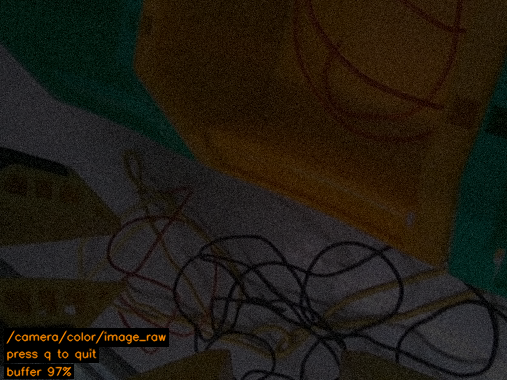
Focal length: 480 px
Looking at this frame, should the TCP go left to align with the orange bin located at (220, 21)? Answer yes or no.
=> Yes
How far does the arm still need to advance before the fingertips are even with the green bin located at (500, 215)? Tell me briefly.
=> 4.7 cm ahead.
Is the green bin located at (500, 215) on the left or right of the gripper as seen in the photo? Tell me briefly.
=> That's right.
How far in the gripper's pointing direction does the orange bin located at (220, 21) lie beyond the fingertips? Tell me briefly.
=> The orange bin located at (220, 21): 13.3 cm.
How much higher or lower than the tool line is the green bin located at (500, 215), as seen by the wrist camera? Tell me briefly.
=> Go 1.0 cm up.
